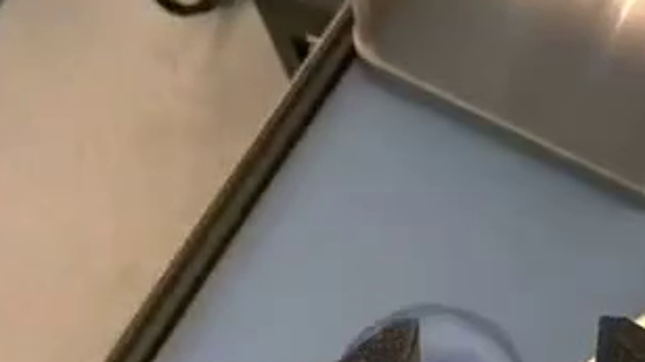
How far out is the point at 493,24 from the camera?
0.342m

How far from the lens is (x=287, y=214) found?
0.467 metres

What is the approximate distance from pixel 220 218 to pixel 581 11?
26.1 centimetres

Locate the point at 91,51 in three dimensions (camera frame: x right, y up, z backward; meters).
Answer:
(-0.484, 0.273, -1.595)

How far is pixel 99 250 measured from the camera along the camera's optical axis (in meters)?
1.412

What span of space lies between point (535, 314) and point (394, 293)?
91 millimetres

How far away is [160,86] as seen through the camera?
1.528 metres

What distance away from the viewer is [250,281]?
456 millimetres

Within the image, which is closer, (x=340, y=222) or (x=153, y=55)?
(x=340, y=222)

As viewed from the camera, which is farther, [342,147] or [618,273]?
[342,147]

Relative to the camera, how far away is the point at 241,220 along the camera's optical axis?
0.468 metres

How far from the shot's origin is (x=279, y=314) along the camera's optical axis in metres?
0.443

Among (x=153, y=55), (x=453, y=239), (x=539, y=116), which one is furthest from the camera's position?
(x=153, y=55)

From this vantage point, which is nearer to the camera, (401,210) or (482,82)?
(482,82)

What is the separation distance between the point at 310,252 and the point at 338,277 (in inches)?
1.00

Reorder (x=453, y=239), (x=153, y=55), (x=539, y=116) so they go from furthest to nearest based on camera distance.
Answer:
1. (x=153, y=55)
2. (x=453, y=239)
3. (x=539, y=116)

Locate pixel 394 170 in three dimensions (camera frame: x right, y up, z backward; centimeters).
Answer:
(5.0, 0.7, -46.4)

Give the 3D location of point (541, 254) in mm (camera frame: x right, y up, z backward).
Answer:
(141, -47, -422)

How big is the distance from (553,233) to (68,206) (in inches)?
48.11

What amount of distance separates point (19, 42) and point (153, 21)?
29.3 centimetres

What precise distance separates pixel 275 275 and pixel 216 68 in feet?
3.682

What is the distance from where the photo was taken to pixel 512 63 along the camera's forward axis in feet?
1.189

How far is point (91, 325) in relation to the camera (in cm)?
135.4
